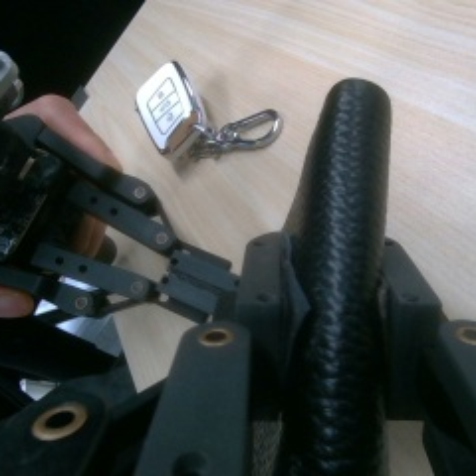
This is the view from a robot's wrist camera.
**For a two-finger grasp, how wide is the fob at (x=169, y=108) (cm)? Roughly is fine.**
Close to 4 centimetres.

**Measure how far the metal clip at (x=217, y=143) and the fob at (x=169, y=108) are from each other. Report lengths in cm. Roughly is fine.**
Looks like 4 centimetres.

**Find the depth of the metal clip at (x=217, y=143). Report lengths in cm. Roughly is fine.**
Estimated at 25 centimetres.

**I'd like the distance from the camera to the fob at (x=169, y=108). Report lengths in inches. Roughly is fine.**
10 inches.

